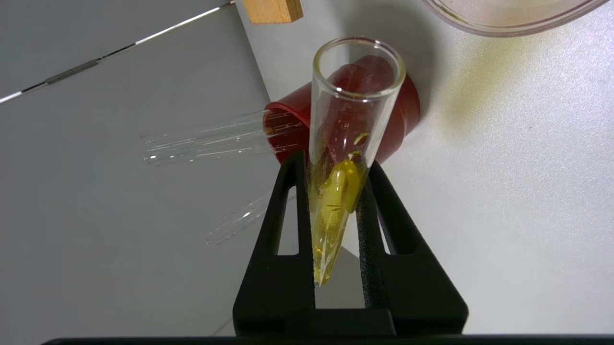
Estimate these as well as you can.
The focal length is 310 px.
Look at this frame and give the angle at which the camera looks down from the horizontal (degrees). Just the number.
22
